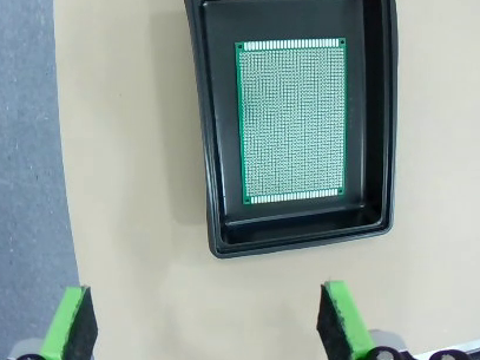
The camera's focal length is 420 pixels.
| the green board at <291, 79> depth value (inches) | 11.5 |
